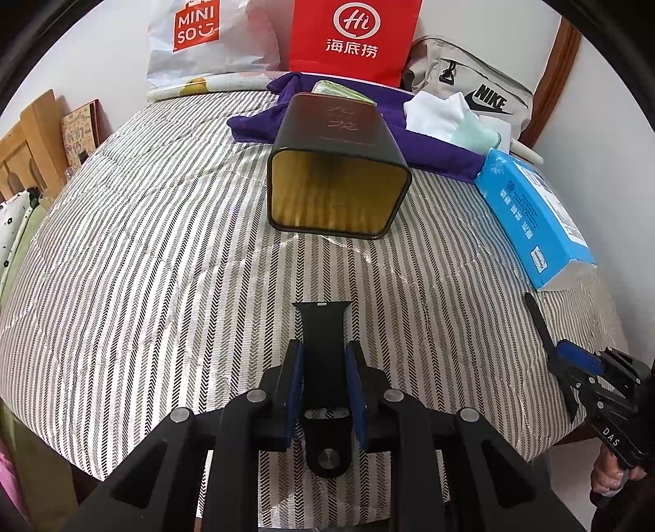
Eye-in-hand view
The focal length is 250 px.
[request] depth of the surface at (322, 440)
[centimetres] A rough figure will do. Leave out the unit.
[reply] 10
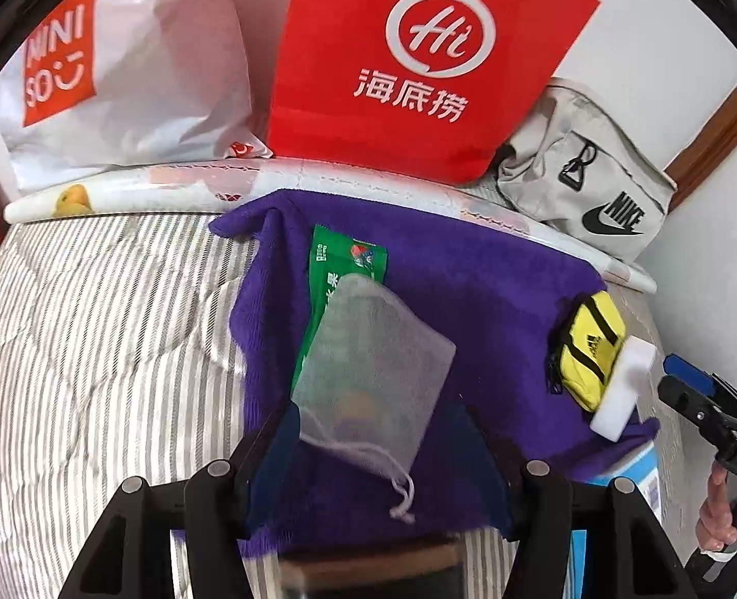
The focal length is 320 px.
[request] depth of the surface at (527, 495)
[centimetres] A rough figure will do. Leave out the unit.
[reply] 6
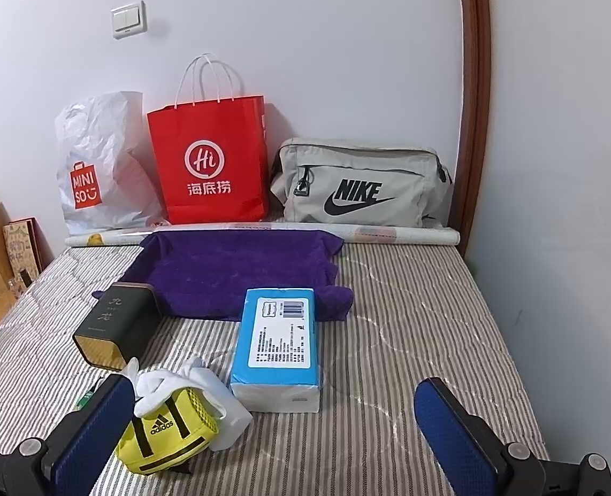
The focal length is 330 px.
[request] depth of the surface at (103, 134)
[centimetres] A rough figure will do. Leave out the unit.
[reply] 58
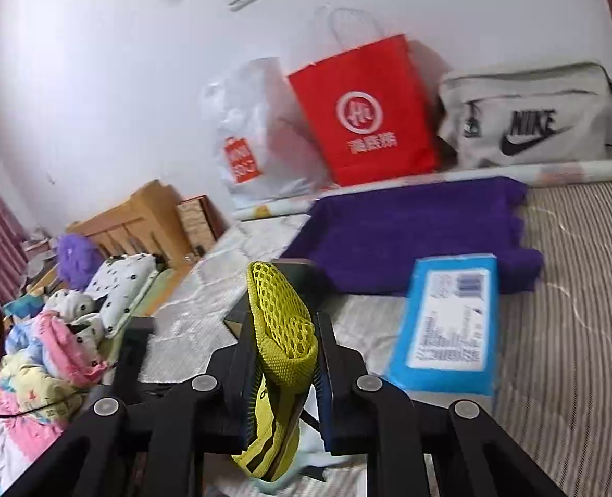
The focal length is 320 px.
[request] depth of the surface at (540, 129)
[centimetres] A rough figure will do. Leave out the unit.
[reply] 39
